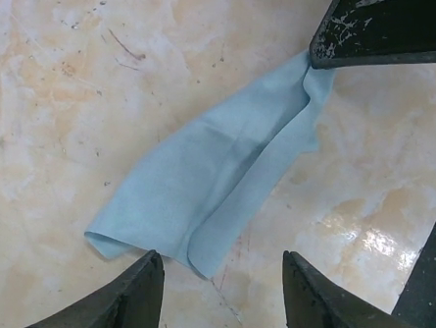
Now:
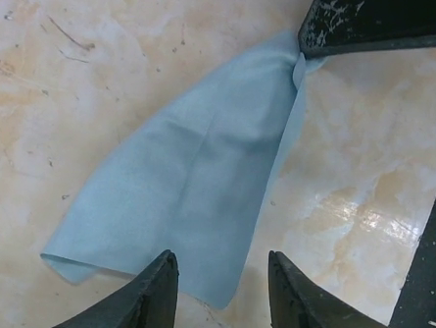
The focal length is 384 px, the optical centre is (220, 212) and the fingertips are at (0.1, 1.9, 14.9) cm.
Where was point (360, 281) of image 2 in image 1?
[362, 284]
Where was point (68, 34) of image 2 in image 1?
[123, 45]
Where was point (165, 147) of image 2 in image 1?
[200, 148]
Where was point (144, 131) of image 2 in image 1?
[183, 132]
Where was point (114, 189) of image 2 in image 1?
[152, 180]
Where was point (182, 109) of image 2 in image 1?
[218, 116]
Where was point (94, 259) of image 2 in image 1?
[131, 240]
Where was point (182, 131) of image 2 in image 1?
[216, 134]
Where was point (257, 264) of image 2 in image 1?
[269, 260]
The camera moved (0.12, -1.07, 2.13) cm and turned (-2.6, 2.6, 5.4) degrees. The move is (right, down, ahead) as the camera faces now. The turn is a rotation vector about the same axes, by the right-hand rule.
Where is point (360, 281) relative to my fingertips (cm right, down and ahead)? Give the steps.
In image 1: (362, 284)
Lens distortion: small
Without the rotation = (362, 284) rotated by (2.6, -2.6, -5.4) degrees = (347, 253)
Shift in y = 253 − 281 = -28 px
Pixels from centre = 253 − 212 = 41 px
Depth = (focal length × move down − pixels from centre × move ahead) / shift = (384 × (-1.07) − 41 × 2.13) / (-28) = (-410.88 − 87.33) / (-28) = -498.21 / (-28) = 17.8 cm
Right of the camera = (x − centre x) × depth / focal length = (360 − 220) × 17.8 / 384 = 6.5 cm
Down from the camera = (y − centre y) × depth / focal length = (281 − 212) × 17.8 / 384 = 3.2 cm
Offset = (right, down, depth) − fingertips = (6.5, 3.2, 17.8) − (0.1, 1.9, 14.9) = (6.4, 1.3, 2.9) cm
Between the fingers? no
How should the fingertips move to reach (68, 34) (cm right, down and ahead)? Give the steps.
In image 1: (123, 45)
Lens distortion: small, but the shift is too small to rely on once the turn is undone
Estimated depth ≈ 18.1 cm
Right of the camera ≈ -7.3 cm
Down from the camera ≈ -8.5 cm
Offset = (right, down, depth) − fingertips = (-7.3, -8.5, 18.1) − (0.1, 1.9, 14.9) = (-7.4, -10.4, 3.2) cm
Between the fingers? no
